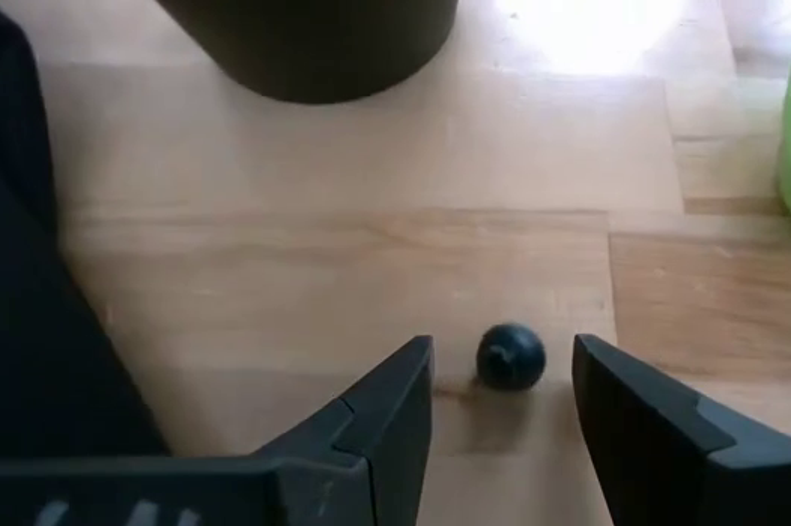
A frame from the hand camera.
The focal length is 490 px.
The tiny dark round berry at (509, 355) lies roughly 0.5 centimeters from the fingertips.
